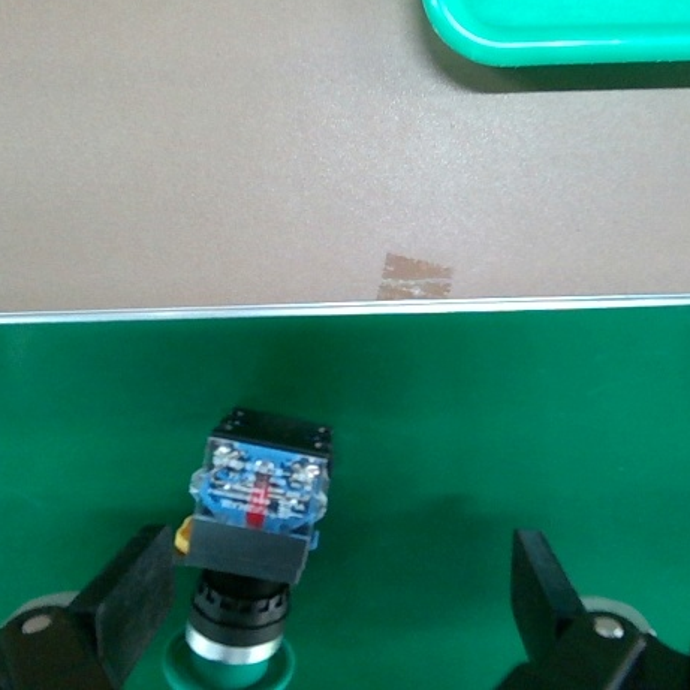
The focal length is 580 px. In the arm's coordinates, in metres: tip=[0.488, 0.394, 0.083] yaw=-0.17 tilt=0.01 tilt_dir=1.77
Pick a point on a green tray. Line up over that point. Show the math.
Green tray: at (499, 17)
Going straight down, the gripper lands at: (350, 516)
Gap right in the image ≈ 0.057 m
Gap up in the image ≈ 0.176 m
Image right, in the arm's axes = (cos(yaw), sin(yaw)) = (cos(-0.17), sin(-0.17)) = (0.986, -0.169)
Image up, in the arm's axes = (-sin(yaw), cos(yaw)) = (0.169, 0.986)
Move = gap right × image right + gap up × image up = 0.057 × (0.986, -0.169) + 0.176 × (0.169, 0.986) = (0.086, 0.164) m
New position = tip + move = (0.488, 0.394) + (0.086, 0.164) = (0.574, 0.558) m
Length of the move = √(0.086² + 0.164²) = 0.185 m
Lined up already (within 0.02 m)? 0.185 ≥ 0.02, so no
